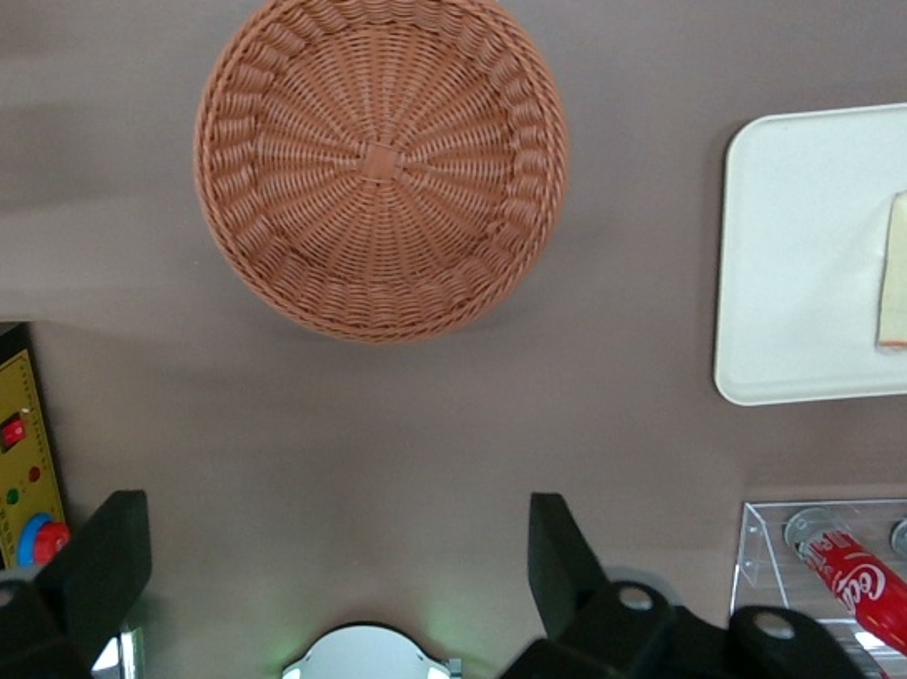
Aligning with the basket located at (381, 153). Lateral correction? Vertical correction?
Shift 0.2 in right and 4.2 in up.
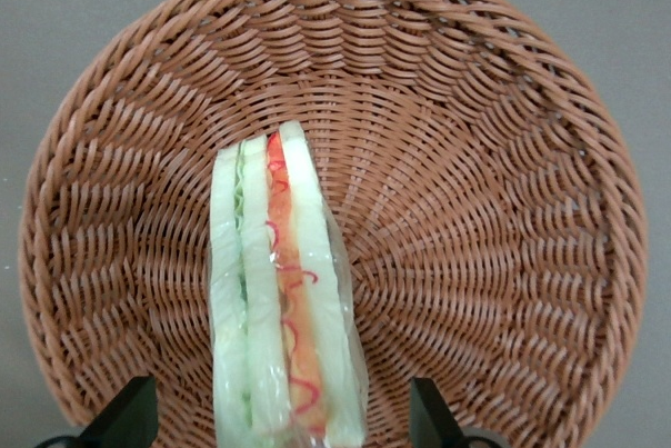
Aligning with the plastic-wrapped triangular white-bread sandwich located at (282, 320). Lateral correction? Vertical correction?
Shift 0.0 in left and 1.1 in up.
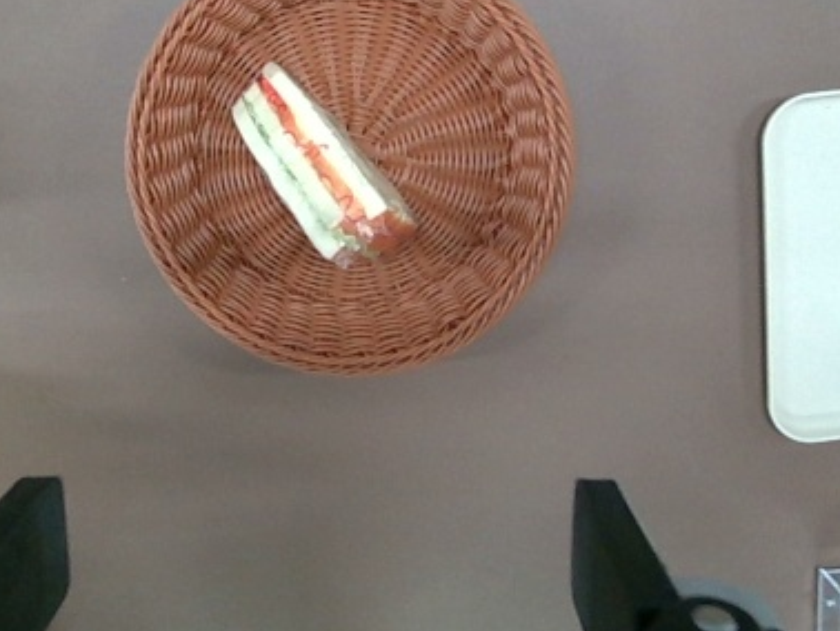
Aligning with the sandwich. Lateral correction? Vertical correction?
Shift 1.1 in left and 0.9 in up.
